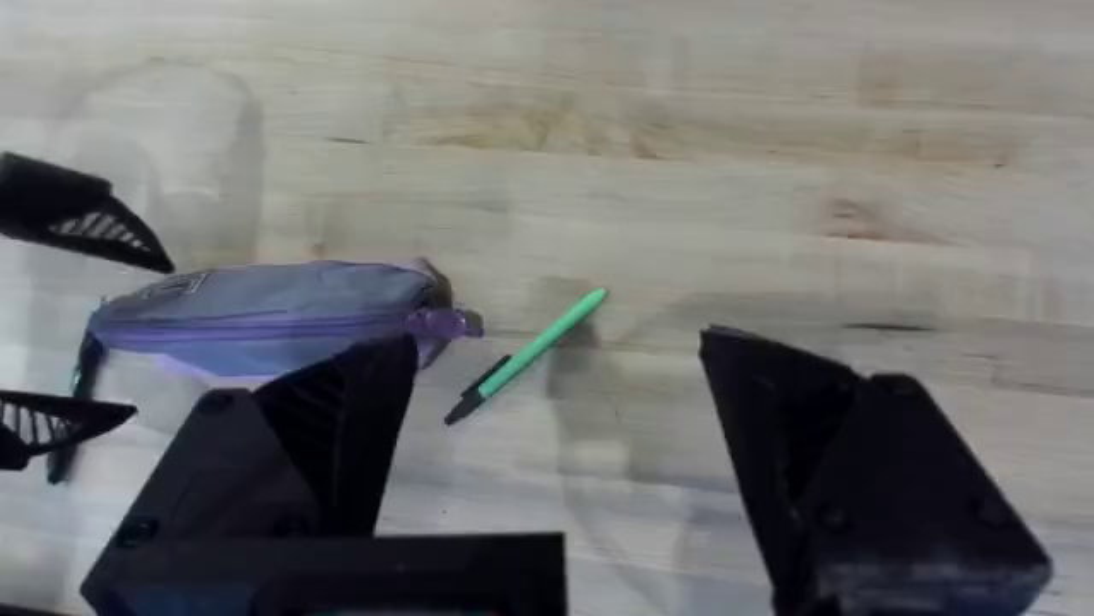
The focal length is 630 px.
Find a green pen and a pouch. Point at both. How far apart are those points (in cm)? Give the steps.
Green pen: at (525, 356), depth ~ 43.7 cm
Pouch: at (257, 317), depth ~ 36.6 cm
Gap across the image ~ 15.7 cm
Depth gap = 43.7 - 36.6 = 7.1 cm
Distance = sqrt(gap across the image**2 + depth gap**2) = sqrt(15.7**2 + 7.1**2) = 17.2 cm
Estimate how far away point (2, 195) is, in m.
0.33
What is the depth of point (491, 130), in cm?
45.8
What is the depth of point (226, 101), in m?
0.49
